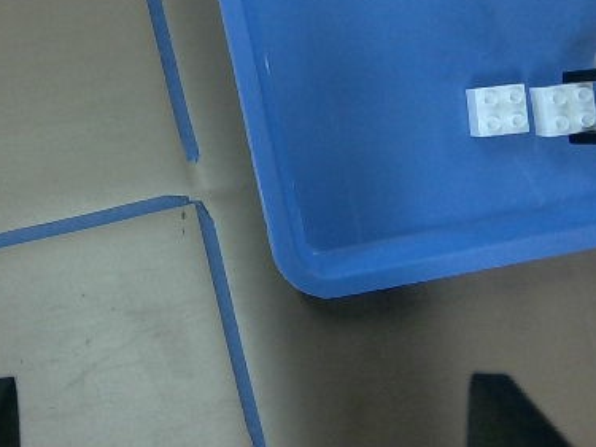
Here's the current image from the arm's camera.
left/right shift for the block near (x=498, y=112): right by 18.8 cm
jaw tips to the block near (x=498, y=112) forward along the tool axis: 32.3 cm
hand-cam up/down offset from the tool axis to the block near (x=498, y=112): up by 2.8 cm
